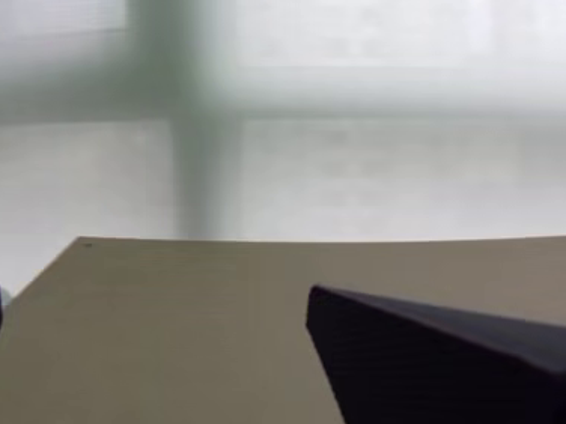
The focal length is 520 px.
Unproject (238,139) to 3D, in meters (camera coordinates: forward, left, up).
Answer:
(0.613, 0.052, 0.087)

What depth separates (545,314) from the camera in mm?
407

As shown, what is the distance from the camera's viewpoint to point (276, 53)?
58.4 centimetres

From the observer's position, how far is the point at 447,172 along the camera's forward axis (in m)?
0.64

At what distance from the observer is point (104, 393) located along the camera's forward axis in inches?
12.05

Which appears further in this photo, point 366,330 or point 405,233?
point 405,233

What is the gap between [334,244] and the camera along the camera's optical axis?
0.57 meters

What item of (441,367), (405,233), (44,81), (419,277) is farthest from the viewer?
(405,233)

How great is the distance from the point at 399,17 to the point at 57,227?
502mm

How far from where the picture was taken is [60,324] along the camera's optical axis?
38.4 cm

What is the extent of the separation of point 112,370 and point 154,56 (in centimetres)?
38.2

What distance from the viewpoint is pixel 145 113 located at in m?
0.59

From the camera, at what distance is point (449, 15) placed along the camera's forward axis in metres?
0.58

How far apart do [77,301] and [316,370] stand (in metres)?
0.22

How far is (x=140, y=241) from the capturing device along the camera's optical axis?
56.5 cm

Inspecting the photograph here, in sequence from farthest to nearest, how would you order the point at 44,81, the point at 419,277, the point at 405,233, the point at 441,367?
the point at 405,233
the point at 44,81
the point at 419,277
the point at 441,367

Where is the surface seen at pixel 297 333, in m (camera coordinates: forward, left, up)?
(0.393, -0.013, -0.092)

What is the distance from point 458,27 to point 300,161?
0.844ft

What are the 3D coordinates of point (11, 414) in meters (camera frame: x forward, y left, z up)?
(0.272, 0.159, -0.130)

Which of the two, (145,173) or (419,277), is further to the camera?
(145,173)

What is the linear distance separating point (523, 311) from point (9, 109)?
609mm

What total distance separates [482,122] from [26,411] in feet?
1.91

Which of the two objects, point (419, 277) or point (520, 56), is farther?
point (520, 56)
